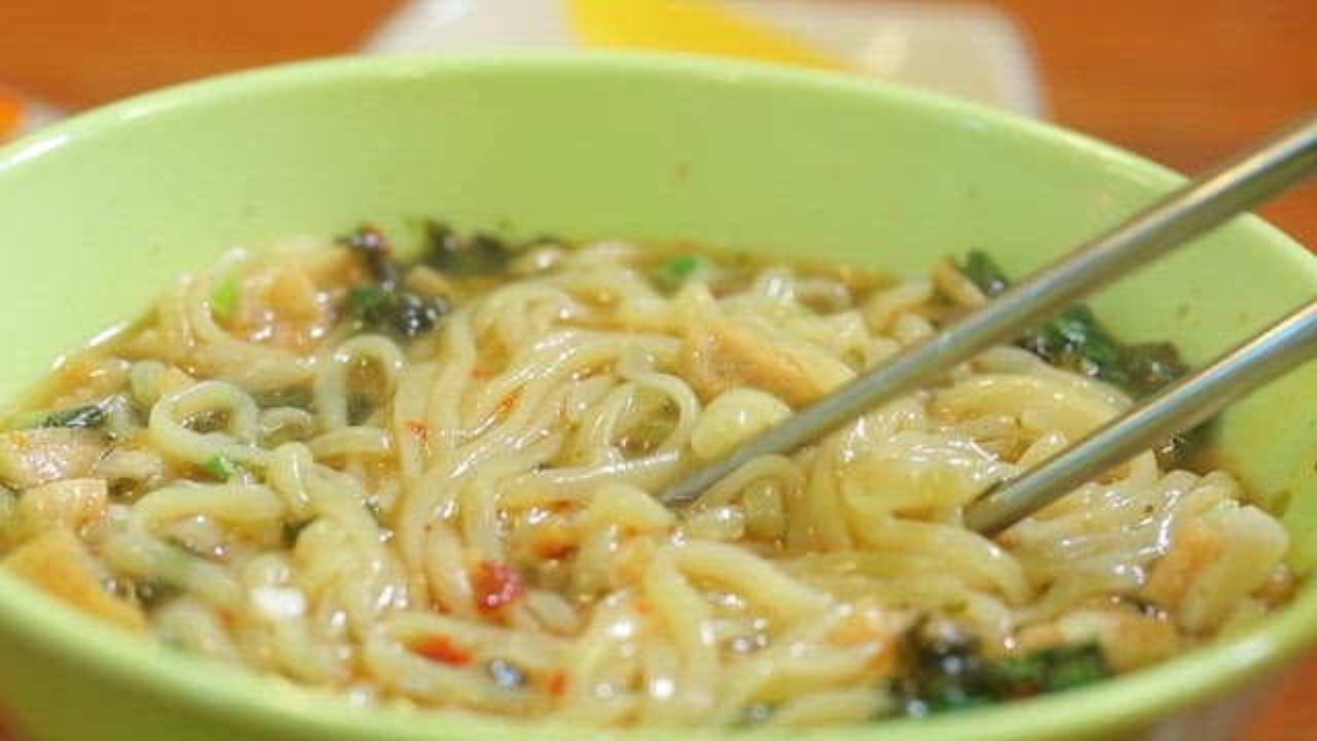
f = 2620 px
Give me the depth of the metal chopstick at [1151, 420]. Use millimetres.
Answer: 295 millimetres
